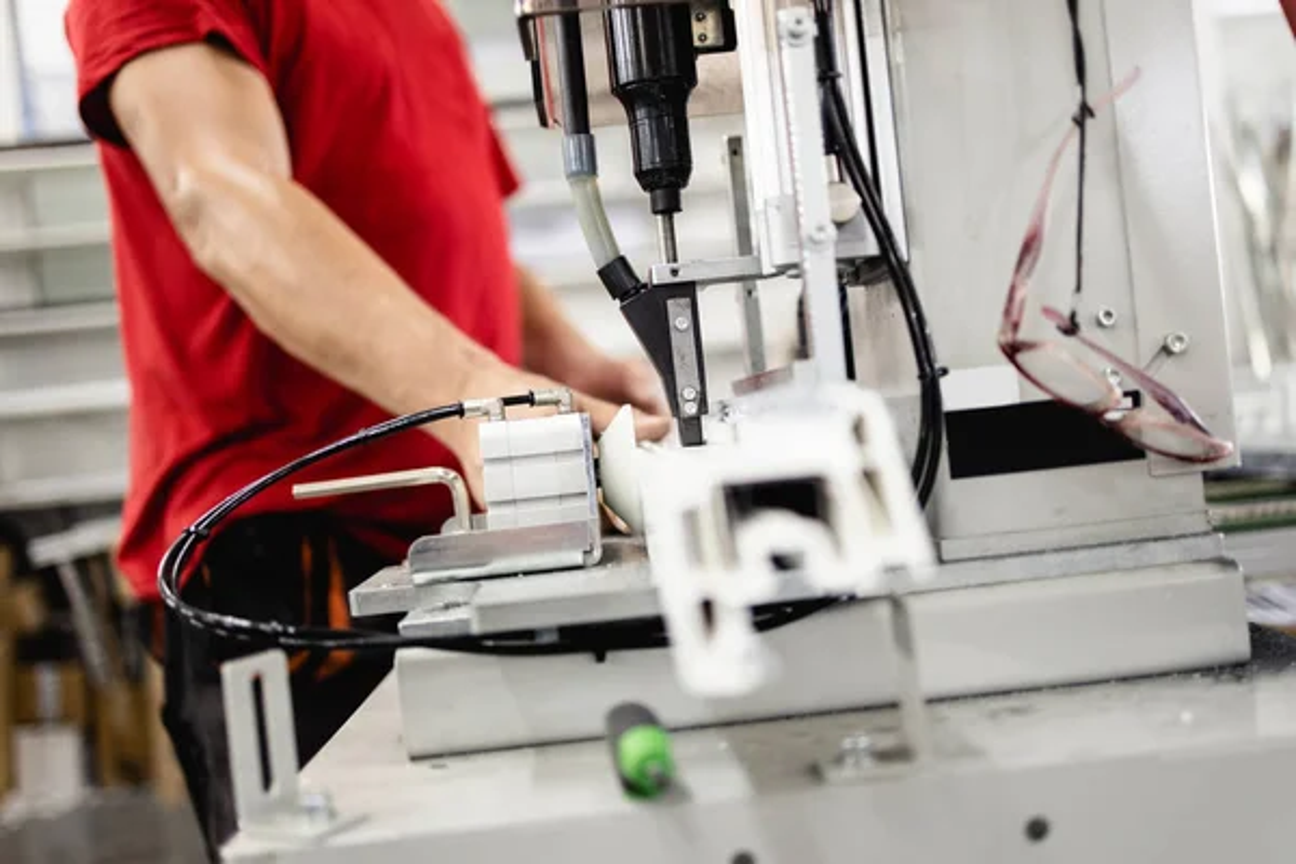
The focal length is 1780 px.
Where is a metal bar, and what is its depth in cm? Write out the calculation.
Pixel: (813, 193)
Opposite edges: (795, 11), (830, 379)
Apparent size = sqrt((830 - 795)^2 + (379 - 11)^2) = 370 px
True size: about 25.0 cm
Distance from the camera = focal length * true size / apparent size = 1780 * 25.0 / 370 = 120.3 cm
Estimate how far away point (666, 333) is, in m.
1.421
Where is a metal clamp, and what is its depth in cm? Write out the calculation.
Pixel: (268, 754)
Opposite edges: (243, 657), (294, 841)
Apparent size = sqrt((294 - 243)^2 + (841 - 657)^2) = 191 px
True size: about 11.8 cm
Distance from the camera = focal length * true size / apparent size = 1780 * 11.8 / 191 = 110.0 cm
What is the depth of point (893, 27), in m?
1.353
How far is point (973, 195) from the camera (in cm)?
134.3
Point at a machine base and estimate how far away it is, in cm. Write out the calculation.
Pixel: (849, 659)
Opposite edges: (402, 718), (1245, 614)
Apparent size = sqrt((1245 - 402)^2 + (718 - 614)^2) = 849 px
True size: about 60.8 cm
Distance from the camera = focal length * true size / apparent size = 1780 * 60.8 / 849 = 127.5 cm
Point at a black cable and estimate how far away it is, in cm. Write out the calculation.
Pixel: (385, 640)
Opposite edges: (165, 556), (832, 601)
Apparent size = sqrt((832 - 165)^2 + (601 - 556)^2) = 669 px
True size: about 47.2 cm
Distance from the camera = focal length * true size / apparent size = 1780 * 47.2 / 669 = 125.6 cm
